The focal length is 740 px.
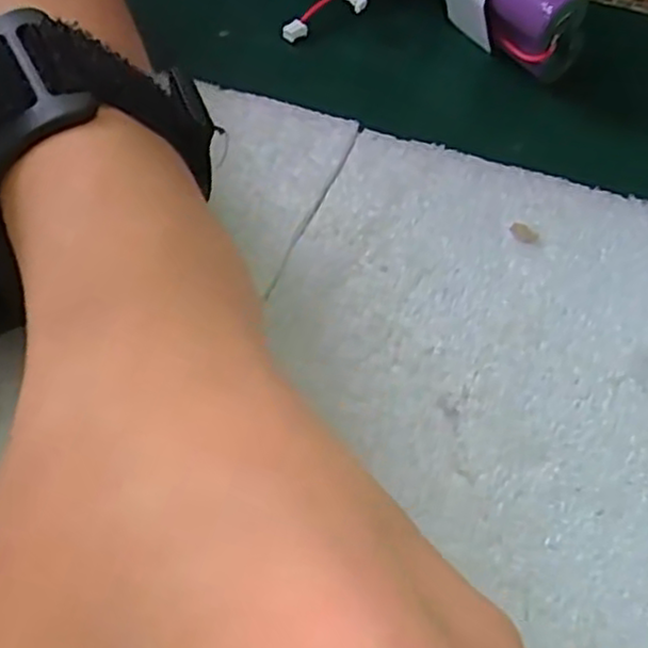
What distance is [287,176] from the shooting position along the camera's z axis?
0.684 feet

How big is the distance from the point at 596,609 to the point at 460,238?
0.311 feet

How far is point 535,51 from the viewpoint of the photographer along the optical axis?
0.727 feet

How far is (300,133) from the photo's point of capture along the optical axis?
217 millimetres

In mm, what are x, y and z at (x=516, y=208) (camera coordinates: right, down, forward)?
(54, -32, 204)

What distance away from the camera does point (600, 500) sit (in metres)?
0.169

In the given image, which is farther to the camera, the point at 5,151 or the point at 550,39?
the point at 550,39

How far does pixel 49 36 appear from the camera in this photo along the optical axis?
0.492ft

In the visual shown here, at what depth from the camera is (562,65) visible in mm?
229

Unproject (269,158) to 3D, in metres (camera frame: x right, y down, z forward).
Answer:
(-0.016, -0.049, 0.213)

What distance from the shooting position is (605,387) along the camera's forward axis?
179mm

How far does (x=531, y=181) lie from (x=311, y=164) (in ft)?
0.207

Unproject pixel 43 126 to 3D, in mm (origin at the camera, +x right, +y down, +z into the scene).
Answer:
(-55, -39, 142)

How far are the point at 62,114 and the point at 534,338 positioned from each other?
0.121m

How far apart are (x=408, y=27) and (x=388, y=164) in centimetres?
7.4

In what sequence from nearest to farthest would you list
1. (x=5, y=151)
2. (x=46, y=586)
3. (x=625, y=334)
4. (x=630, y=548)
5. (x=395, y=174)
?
(x=46, y=586) < (x=5, y=151) < (x=630, y=548) < (x=625, y=334) < (x=395, y=174)

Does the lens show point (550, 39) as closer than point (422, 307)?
No

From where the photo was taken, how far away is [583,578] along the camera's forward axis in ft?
0.533

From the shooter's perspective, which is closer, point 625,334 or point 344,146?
point 625,334

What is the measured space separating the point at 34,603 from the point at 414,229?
13.7cm

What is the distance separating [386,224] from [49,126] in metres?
0.093

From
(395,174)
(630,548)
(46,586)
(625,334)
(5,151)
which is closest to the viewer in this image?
(46,586)

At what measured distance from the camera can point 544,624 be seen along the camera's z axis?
159 millimetres
